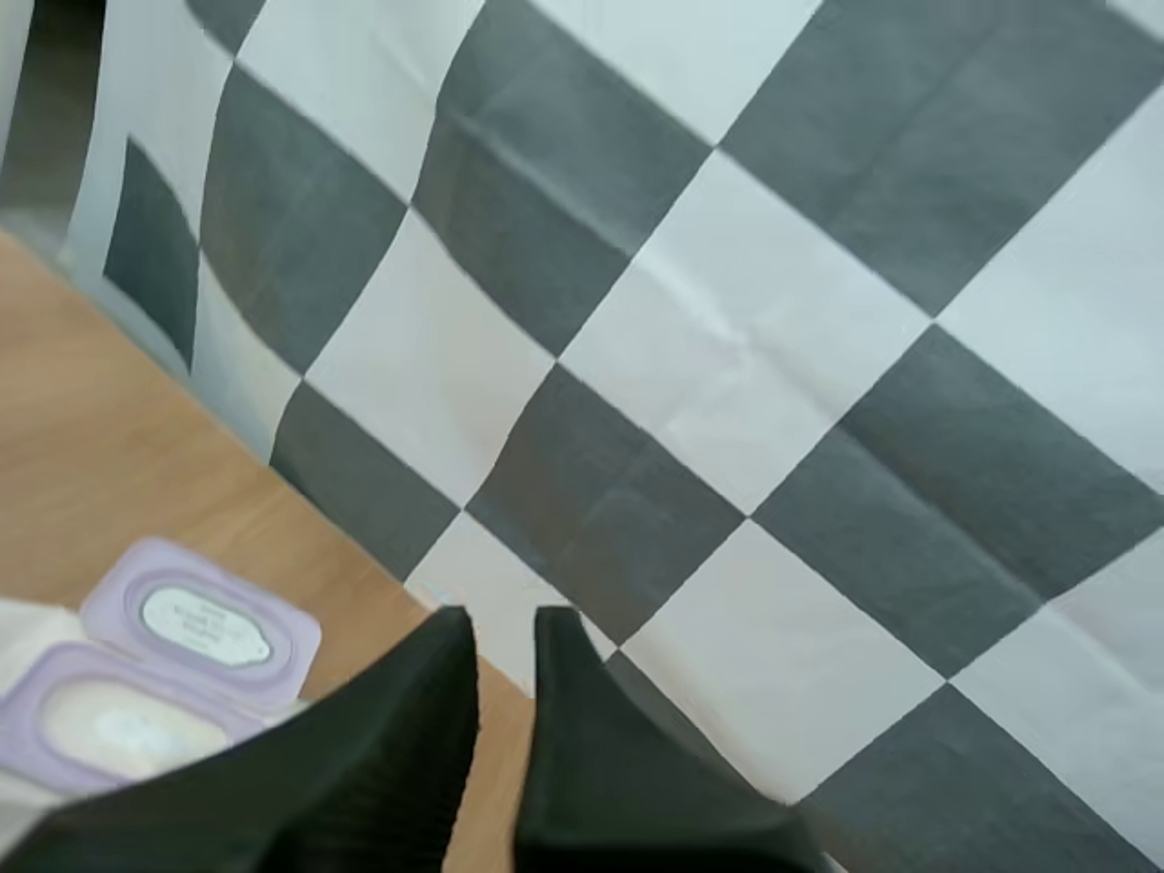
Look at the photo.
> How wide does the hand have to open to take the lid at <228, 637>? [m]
0.052 meters
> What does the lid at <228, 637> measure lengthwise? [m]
0.102 meters
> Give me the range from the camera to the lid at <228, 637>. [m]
0.337 meters
